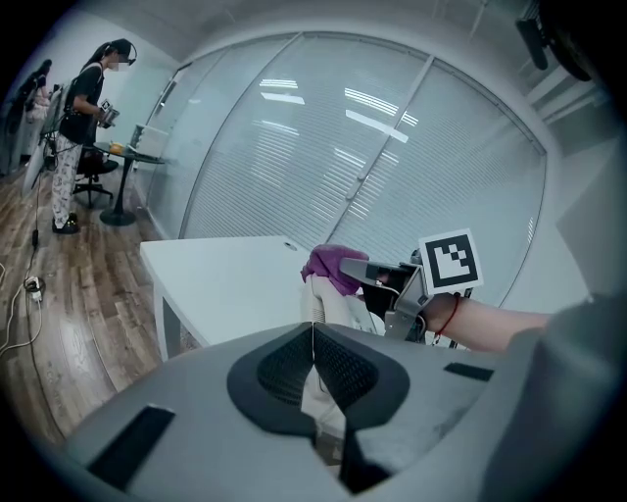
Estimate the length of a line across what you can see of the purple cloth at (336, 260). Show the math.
Actual span ≈ 6.4 cm
Edges: (330, 280), (341, 245)
Span in the image = √((341 − 330)² + (280 − 245)²) = 37 px
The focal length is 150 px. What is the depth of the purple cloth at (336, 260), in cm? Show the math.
Distance from the camera = focal length × actual span ÷ span in the image = 150 × 6.4 ÷ 37 = 25.9 cm
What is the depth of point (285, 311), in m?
0.268
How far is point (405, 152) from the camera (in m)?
0.576
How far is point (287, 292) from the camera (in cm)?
32.8
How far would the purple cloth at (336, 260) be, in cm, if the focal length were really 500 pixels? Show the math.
Distance from the camera = focal length × actual span ÷ span in the image = 500 × 6.4 ÷ 37 = 86.5 cm
